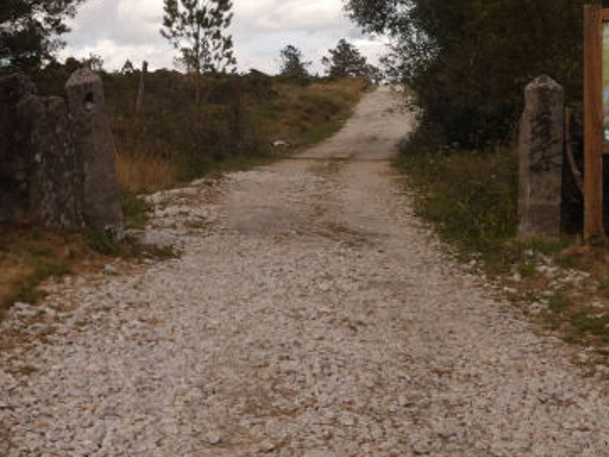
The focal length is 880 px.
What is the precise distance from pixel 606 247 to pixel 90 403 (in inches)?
282

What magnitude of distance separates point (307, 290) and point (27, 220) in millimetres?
3762

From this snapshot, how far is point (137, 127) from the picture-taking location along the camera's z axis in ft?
71.8

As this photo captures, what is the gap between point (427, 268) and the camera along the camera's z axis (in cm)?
1069

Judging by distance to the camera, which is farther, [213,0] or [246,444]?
[213,0]

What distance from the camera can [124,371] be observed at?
20.7ft

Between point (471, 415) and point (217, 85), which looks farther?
point (217, 85)

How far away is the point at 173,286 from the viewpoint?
904 cm

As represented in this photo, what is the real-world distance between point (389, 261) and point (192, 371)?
4.97 metres

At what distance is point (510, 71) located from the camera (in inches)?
644

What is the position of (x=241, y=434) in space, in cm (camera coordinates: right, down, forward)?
(-38, 118, 527)

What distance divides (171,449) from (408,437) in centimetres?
135

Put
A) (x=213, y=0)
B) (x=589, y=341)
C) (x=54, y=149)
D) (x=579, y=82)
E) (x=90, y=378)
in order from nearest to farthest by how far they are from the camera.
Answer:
(x=90, y=378), (x=589, y=341), (x=54, y=149), (x=579, y=82), (x=213, y=0)

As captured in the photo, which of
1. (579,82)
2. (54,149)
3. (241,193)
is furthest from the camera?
(241,193)

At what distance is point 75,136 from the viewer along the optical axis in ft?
35.5

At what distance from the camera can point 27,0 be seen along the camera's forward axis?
83.2ft

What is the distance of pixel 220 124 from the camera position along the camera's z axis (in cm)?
2707

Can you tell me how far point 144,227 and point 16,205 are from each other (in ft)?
7.53

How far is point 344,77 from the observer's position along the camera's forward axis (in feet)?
240

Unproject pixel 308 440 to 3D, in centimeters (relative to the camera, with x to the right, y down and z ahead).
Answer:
(0, 119, 519)

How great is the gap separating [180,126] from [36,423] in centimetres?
1922

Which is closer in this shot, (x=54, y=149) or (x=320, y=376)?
(x=320, y=376)

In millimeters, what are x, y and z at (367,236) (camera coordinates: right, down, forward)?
(874, 85, 12909)
